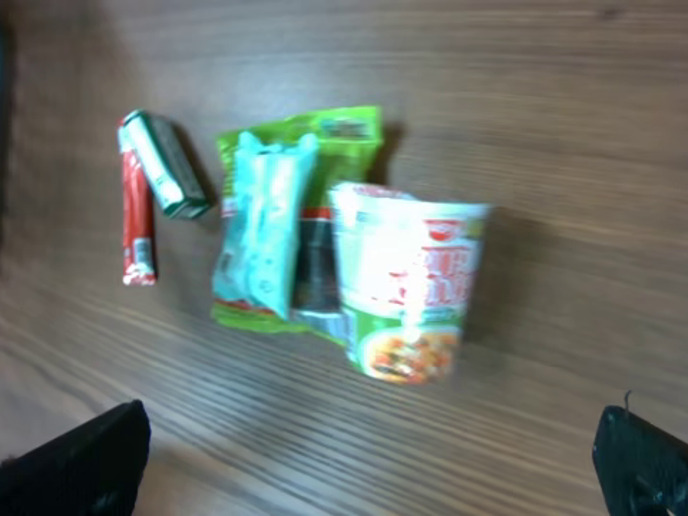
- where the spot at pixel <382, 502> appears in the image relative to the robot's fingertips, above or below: below
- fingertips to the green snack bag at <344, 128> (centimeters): 26.7
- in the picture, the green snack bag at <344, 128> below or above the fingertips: above
